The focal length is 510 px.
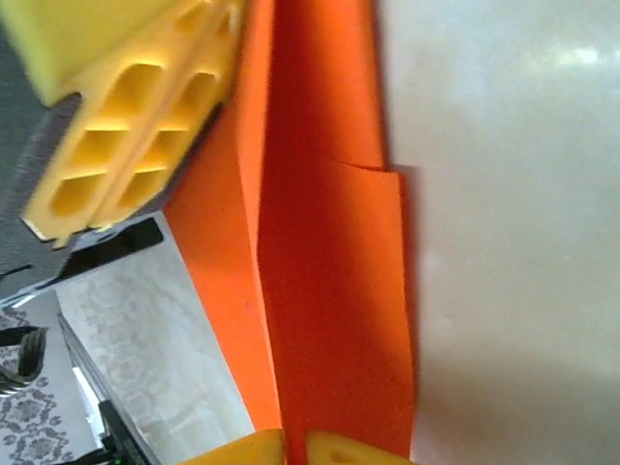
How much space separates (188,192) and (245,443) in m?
0.06

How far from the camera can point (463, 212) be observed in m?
0.07

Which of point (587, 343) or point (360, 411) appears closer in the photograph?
point (587, 343)

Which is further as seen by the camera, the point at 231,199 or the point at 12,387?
the point at 12,387

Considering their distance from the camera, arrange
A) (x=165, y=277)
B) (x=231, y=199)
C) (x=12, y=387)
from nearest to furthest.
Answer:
(x=231, y=199) < (x=12, y=387) < (x=165, y=277)

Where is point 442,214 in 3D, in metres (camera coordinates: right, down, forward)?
(0.019, -0.002, 0.073)

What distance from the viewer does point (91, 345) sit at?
1.393 ft

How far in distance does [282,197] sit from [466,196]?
1.38 inches

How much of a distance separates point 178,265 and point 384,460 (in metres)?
0.12

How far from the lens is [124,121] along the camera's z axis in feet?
0.27

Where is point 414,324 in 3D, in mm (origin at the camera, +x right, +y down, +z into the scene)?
(17, 15, 83)

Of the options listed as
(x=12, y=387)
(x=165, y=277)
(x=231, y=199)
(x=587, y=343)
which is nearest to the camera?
(x=587, y=343)

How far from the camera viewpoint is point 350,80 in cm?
7.7

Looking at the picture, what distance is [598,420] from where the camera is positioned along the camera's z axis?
6.1 cm

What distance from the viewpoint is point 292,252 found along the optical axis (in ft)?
0.31

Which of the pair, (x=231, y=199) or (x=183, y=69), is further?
(x=231, y=199)

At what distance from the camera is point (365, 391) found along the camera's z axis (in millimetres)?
90

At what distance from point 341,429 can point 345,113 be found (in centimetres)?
5.8

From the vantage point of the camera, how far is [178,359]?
20.8 cm

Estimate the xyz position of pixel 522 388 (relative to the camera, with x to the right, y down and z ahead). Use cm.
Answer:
(2.9, 2.2, 6.9)

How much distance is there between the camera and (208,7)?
0.261 feet

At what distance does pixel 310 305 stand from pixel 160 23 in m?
0.05

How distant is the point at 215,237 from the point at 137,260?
11.4 centimetres
